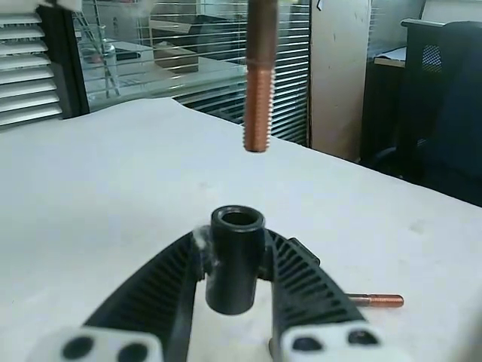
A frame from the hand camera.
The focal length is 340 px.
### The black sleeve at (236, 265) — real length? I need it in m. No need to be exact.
Lengthwise, the black sleeve at (236, 265) comes in at around 0.04 m.

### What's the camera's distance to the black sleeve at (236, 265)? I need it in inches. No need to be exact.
Seen from the camera, the black sleeve at (236, 265) lies at a depth of 5 in.

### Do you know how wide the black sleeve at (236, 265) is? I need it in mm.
The black sleeve at (236, 265) measures 20 mm across.

